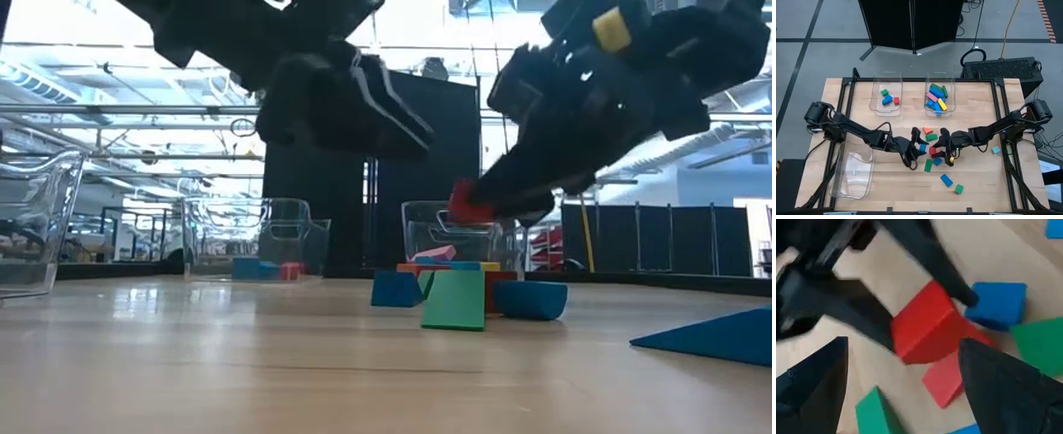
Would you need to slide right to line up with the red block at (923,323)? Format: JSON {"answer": true}
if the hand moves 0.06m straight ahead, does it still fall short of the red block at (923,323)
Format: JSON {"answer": false}
